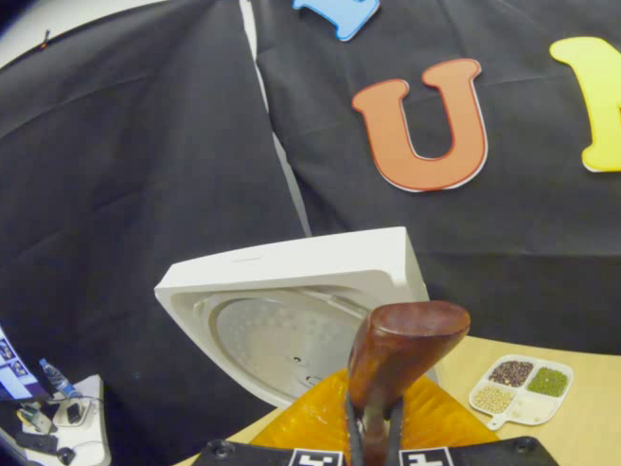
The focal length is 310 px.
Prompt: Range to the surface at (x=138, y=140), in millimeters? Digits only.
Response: 806

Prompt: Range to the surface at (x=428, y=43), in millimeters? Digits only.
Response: 501

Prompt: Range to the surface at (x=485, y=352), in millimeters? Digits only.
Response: 489

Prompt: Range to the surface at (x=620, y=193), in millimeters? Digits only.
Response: 314

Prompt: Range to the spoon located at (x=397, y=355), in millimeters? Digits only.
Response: 74

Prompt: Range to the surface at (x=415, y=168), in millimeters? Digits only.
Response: 625

